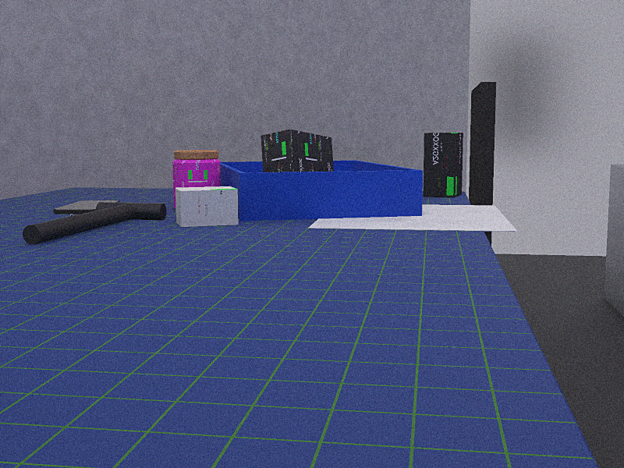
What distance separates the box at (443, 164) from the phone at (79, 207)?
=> ~0.73m
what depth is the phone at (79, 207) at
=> ~1.36m
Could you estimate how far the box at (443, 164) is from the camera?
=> ~1.61m
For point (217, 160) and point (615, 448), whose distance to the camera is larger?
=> point (615, 448)
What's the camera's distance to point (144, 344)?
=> ~0.53m
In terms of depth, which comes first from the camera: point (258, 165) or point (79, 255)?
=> point (79, 255)
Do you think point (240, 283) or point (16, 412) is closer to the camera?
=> point (16, 412)
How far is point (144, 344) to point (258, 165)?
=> ~1.09m
